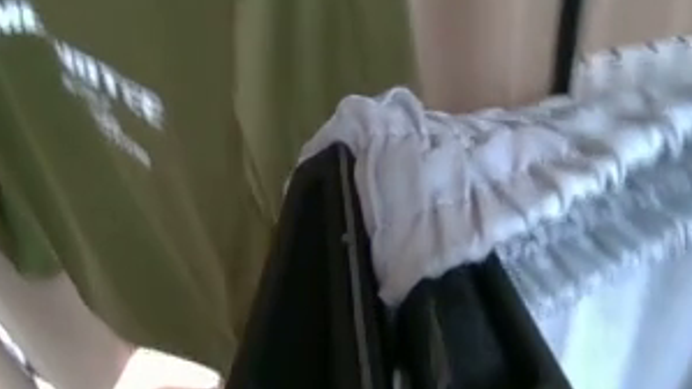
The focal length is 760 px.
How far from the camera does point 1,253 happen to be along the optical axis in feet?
2.46

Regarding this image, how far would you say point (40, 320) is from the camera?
82.6 cm

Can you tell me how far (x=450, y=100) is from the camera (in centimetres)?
94.3

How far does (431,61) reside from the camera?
35.15 inches

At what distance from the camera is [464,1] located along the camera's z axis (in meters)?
0.86

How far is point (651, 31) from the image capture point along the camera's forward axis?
3.360 feet

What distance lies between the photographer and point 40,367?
86.0cm
